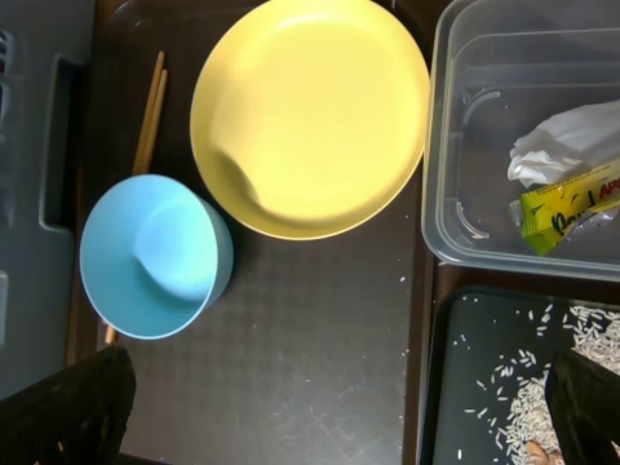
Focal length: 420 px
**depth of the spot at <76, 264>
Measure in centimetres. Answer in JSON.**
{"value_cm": 39.1}

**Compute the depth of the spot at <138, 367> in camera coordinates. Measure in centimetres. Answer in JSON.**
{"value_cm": 36.8}

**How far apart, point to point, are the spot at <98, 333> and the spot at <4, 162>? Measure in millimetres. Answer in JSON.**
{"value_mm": 159}

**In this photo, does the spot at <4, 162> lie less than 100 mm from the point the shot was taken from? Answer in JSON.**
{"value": false}

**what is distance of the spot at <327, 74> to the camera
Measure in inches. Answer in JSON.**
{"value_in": 12.7}

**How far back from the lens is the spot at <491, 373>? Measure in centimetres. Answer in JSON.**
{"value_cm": 27.9}

